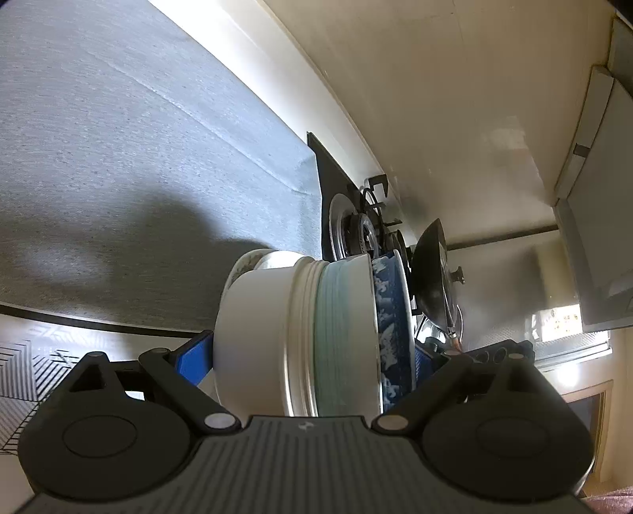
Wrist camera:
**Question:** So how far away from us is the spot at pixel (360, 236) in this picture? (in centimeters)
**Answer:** Around 52.3 cm

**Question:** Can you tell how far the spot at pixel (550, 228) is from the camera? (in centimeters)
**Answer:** Around 98.3 cm

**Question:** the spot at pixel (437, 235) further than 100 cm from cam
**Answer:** No

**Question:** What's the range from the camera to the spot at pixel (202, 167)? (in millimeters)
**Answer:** Around 253 mm

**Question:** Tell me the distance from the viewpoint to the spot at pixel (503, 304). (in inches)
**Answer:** Around 45.3 in

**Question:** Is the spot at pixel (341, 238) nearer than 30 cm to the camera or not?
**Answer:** No

